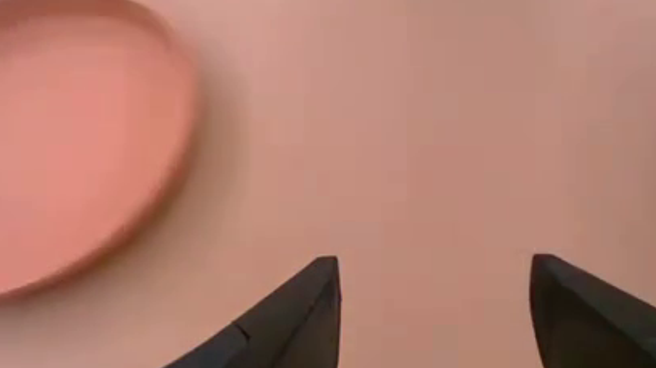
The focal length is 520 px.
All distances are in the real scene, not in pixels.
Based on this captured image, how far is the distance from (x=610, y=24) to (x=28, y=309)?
0.326 meters

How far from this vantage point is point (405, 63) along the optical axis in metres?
0.283

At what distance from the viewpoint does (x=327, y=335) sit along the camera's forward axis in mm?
92

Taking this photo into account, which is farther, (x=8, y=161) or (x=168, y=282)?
(x=8, y=161)

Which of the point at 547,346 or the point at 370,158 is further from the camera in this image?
the point at 370,158

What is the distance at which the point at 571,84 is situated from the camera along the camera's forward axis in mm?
261

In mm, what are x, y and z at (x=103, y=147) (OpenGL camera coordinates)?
(-117, 19, -288)

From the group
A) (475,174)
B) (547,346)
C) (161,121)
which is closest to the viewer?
(547,346)

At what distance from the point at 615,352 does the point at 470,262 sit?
0.523 ft

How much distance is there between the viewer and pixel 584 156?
0.791 ft

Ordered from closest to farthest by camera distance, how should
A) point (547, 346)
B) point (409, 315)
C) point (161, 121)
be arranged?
point (547, 346)
point (409, 315)
point (161, 121)

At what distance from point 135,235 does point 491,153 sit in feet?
0.576

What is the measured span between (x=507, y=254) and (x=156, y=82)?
0.687 feet

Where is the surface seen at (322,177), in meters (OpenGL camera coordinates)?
(-0.002, 0.003, -0.259)

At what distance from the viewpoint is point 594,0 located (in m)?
0.284

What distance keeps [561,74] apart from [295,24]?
0.151m

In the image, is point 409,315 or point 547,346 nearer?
point 547,346

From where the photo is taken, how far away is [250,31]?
0.312 metres

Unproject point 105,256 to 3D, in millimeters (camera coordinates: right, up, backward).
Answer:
(-104, -34, -257)

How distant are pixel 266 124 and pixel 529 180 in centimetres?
13.6

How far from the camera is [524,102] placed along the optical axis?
0.261 metres

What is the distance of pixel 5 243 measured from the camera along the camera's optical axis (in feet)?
0.882

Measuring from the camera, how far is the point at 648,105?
0.816 ft
